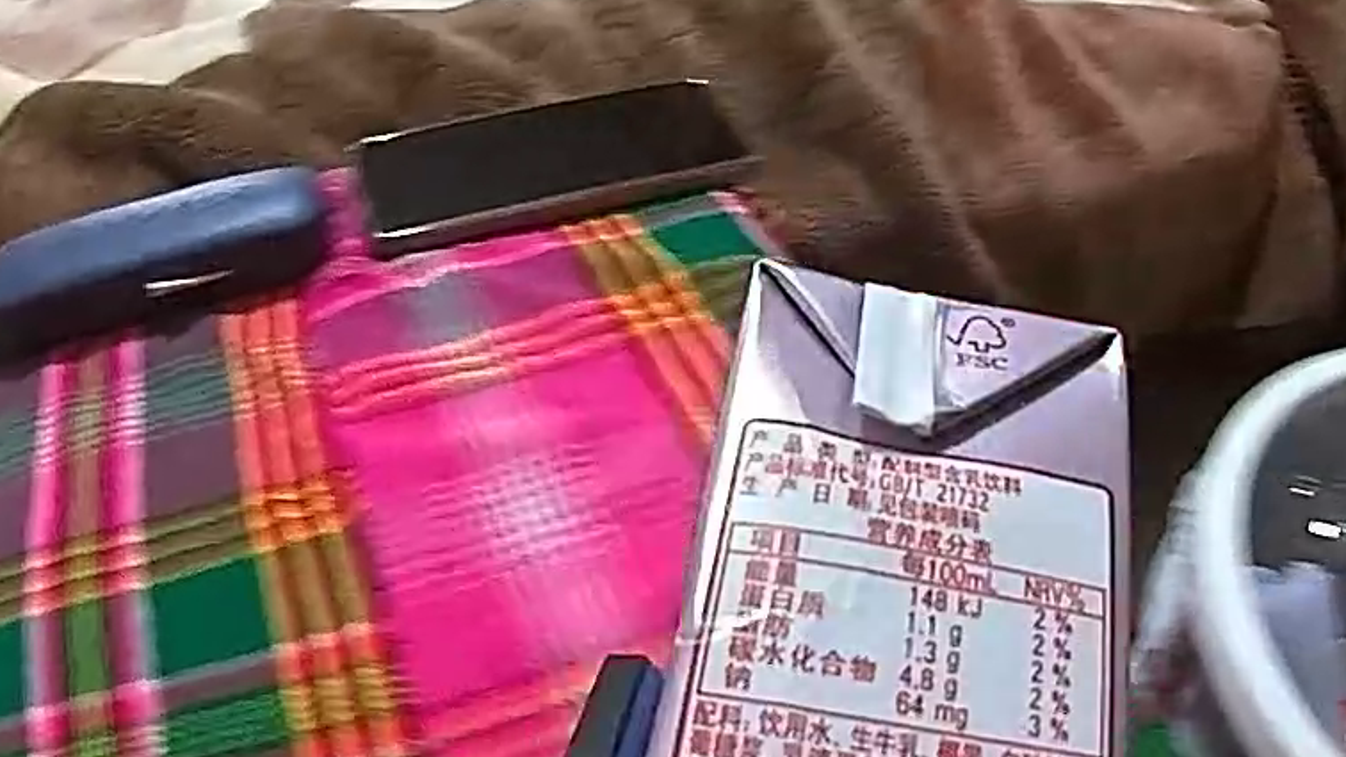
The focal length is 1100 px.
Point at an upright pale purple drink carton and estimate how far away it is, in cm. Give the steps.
Pixel: (907, 647)
Endpoints: (680, 652), (1122, 736)
Size in the image = sqrt((1122 - 680)^2 + (736 - 652)^2) = 450 px
Actual size: about 3.5 cm
Distance from the camera = focal length * actual size / size in the image = 1100 * 3.5 / 450 = 8.6 cm
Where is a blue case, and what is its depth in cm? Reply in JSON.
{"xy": [150, 264], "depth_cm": 32.6}
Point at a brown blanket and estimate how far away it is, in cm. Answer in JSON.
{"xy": [853, 6], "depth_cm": 68.4}
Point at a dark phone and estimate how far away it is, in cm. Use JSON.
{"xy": [551, 175], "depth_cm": 40.4}
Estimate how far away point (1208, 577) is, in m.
0.279
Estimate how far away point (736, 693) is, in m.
0.081
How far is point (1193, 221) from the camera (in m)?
0.758
